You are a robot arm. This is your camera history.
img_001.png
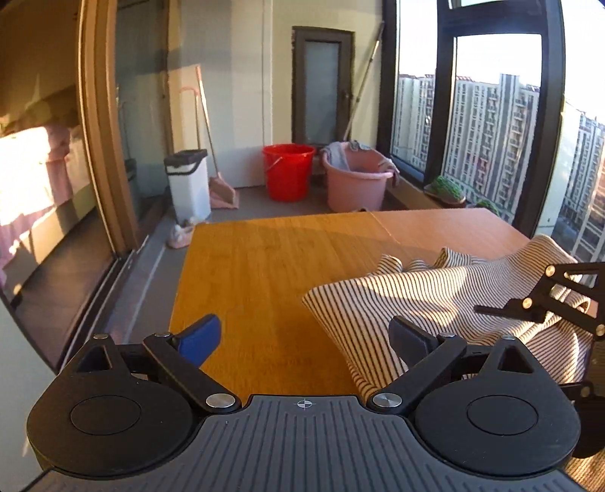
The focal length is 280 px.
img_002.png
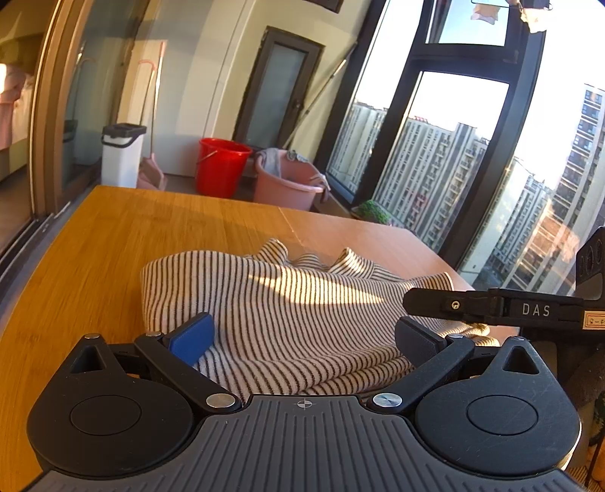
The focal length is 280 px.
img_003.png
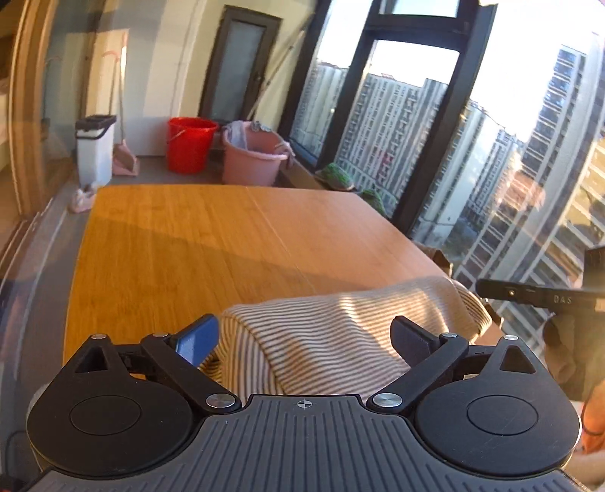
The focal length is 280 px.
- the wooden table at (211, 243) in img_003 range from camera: 1.0 feet
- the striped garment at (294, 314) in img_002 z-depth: 0.5 feet
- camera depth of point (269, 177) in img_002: 4.8 feet
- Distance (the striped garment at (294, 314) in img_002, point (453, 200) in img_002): 3.5 feet
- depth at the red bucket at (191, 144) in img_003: 5.0 feet
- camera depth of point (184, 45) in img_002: 4.3 feet
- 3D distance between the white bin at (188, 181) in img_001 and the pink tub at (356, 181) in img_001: 2.8 feet
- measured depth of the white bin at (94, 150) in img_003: 3.5 feet
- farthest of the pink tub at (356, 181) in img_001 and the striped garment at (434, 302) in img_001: The pink tub
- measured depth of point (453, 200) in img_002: 3.3 feet
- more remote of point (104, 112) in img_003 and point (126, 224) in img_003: Point (104, 112) in img_003
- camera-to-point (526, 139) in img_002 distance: 2.3 feet
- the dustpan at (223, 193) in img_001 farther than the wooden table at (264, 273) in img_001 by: 4.5 feet
